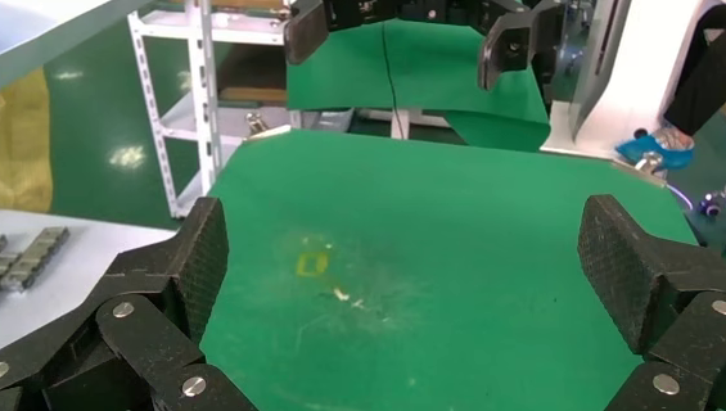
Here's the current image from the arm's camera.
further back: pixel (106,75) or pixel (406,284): pixel (106,75)
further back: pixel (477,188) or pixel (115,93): pixel (115,93)
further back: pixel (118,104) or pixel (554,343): pixel (118,104)
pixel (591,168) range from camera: 785 mm
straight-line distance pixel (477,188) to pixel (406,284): 207 mm
